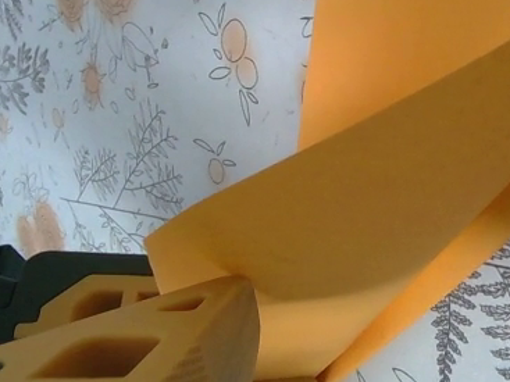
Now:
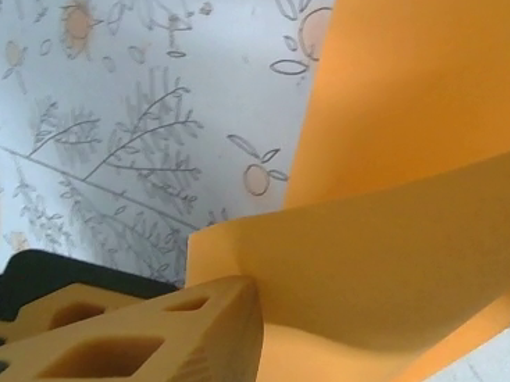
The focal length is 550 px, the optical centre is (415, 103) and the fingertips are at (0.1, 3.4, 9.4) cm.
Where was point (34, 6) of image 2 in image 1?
[64, 76]
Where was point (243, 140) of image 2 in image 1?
[203, 141]
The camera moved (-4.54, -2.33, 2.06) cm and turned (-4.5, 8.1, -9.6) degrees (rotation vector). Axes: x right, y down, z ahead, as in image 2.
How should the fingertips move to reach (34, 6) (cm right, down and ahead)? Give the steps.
In image 1: (64, 76)
Lens distortion: small
Without the rotation = (64, 76) rotated by (4.5, -8.1, 9.6) degrees = (-47, -45)
Parallax in x = -47 - 34 = -81 px
Pixels from centre = -47 - 415 = -462 px
Depth = (focal length × move right - pixels from centre × move ahead) / parallax = (550 × (-4.54) - (-462) × 2.06) / (-81) = (-2497 - (-951.72)) / (-81) = -1545.28 / (-81) = 19.1 cm
Right of the camera ≈ -13.4 cm
Down from the camera ≈ -3.4 cm
From the fingertips = (right, down, depth) - fingertips = (-13.4, -3.4, 19.1) - (0.1, 3.4, 9.4) = (-13.5, -6.8, 9.7) cm
Between the fingers? no
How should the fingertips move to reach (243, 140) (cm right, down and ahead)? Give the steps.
In image 1: (203, 141)
Lens distortion: small
Without the rotation = (203, 141) rotated by (4.5, -8.1, 9.6) degrees = (108, 54)
Parallax in x = 108 - 243 = -135 px
Pixels from centre = 108 - 415 = -307 px
Depth = (focal length × move right - pixels from centre × move ahead) / parallax = (550 × (-4.54) - (-307) × 2.06) / (-135) = (-2497 - (-632.42)) / (-135) = -1864.58 / (-135) = 13.8 cm
Right of the camera = (x - centre x) × depth / focal length = (243 - 415) × 13.8 / 550 = -4.3 cm
Down from the camera = (y - centre y) × depth / focal length = (140 - 103) × 13.8 / 550 = 0.9 cm
From the fingertips = (right, down, depth) - fingertips = (-4.3, 0.9, 13.8) - (0.1, 3.4, 9.4) = (-4.4, -2.5, 4.4) cm
Between the fingers? no
